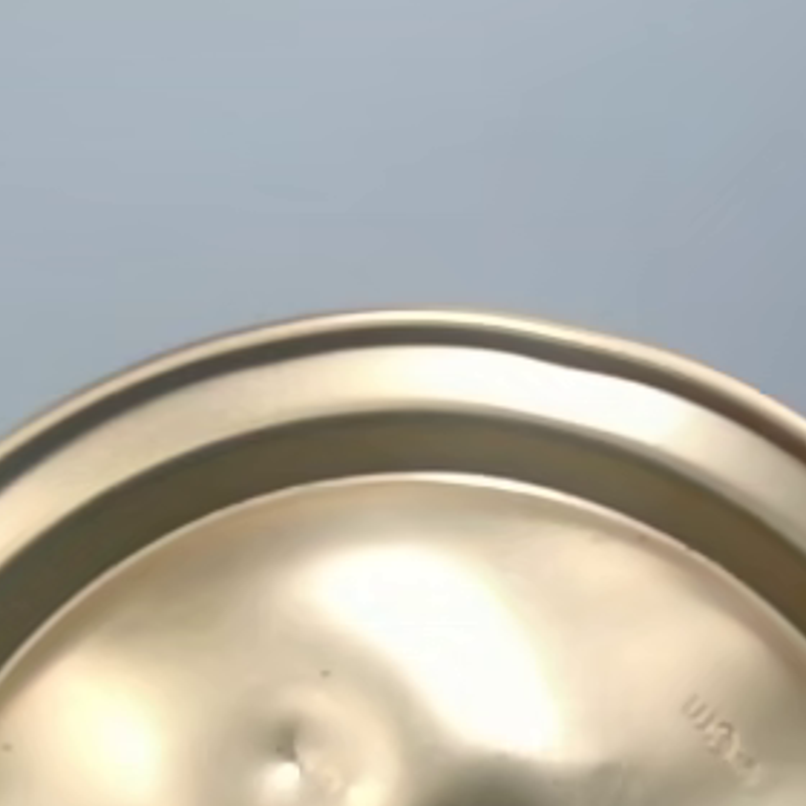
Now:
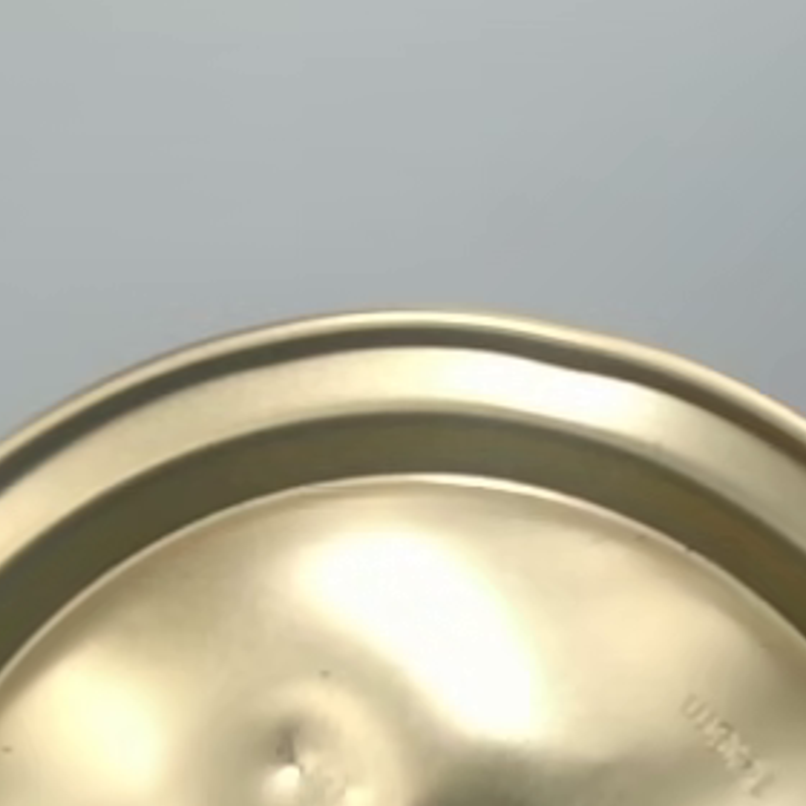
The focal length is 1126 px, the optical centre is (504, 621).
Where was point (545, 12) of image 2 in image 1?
out of view
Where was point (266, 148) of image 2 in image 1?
[216, 49]
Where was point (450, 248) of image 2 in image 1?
[419, 166]
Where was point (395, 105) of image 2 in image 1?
[359, 4]
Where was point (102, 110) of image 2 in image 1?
[32, 1]
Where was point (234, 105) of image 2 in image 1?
out of view
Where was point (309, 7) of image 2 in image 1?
out of view
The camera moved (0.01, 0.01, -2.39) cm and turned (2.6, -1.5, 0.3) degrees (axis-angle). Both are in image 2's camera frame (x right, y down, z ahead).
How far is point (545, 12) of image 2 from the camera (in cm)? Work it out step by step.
In image 1: out of view, so can't triangulate
Depth by eye ≈ 38.6 cm
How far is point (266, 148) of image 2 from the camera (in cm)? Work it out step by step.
In image 1: (216, 49)
Lens distortion: too large to triangulate
Depth by eye ≈ 36.2 cm
